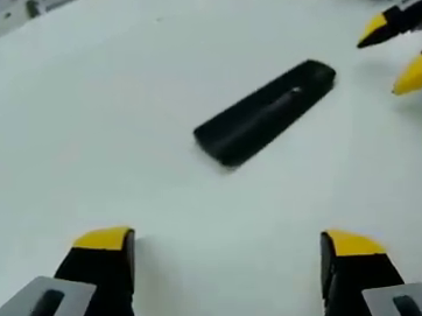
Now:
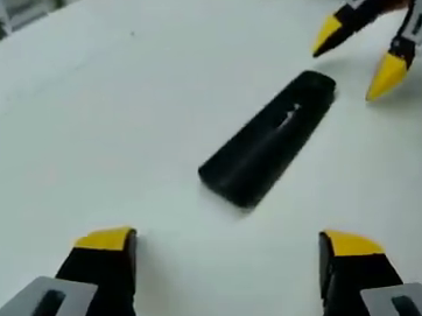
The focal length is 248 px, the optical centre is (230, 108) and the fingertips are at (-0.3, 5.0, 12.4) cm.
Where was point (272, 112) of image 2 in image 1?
[270, 91]
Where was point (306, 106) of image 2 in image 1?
[304, 90]
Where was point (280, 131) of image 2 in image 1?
[274, 108]
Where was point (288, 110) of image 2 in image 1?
[285, 91]
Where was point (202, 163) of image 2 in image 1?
[198, 129]
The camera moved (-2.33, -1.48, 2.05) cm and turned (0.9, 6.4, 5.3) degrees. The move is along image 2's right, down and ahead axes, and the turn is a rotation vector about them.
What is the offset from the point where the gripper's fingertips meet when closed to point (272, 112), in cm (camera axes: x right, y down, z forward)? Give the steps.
In image 1: (270, 91)
Lens distortion: small
With the camera's turn undone = (270, 91) rotated by (-0.9, -6.4, -5.3) degrees = (240, 93)
Shift in x = 240 - 272 = -32 px
Pixels from centre = 240 - 230 = 10 px
Depth = (focal length * move right - pixels from centre * move ahead) / shift = (248 * (-2.33) - 10 * 2.05) / (-32) = (-577.84 - 20.5) / (-32) = -598.34 / (-32) = 18.7 cm
Right of the camera = (x - centre x) * depth / focal length = (272 - 230) * 18.7 / 248 = 3.2 cm
Down from the camera = (y - centre y) * depth / focal length = (112 - 108) * 18.7 / 248 = 0.3 cm
From the fingertips = (right, down, depth) - fingertips = (3.2, 0.3, 18.7) - (-0.3, 5.0, 12.4) = (3.5, -4.7, 6.3) cm
Would the fingertips close on that exact spot? no
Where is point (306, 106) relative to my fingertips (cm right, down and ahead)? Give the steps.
In image 1: (304, 90)
Lens distortion: small
With the camera's turn undone = (304, 90) rotated by (-0.9, -6.4, -5.3) degrees = (273, 89)
Shift in x = 273 - 306 = -33 px
Pixels from centre = 273 - 230 = 43 px
Depth = (focal length * move right - pixels from centre * move ahead) / shift = (248 * (-2.33) - 43 * 2.05) / (-33) = (-577.84 - 88.15) / (-33) = -665.99 / (-33) = 20.2 cm
Right of the camera = (x - centre x) * depth / focal length = (306 - 230) * 20.2 / 248 = 6.2 cm
Down from the camera = (y - centre y) * depth / focal length = (106 - 108) * 20.2 / 248 = -0.2 cm
From the fingertips = (right, down, depth) - fingertips = (6.2, -0.2, 20.2) - (-0.3, 5.0, 12.4) = (6.5, -5.2, 7.8) cm
Would the fingertips close on that exact spot? no
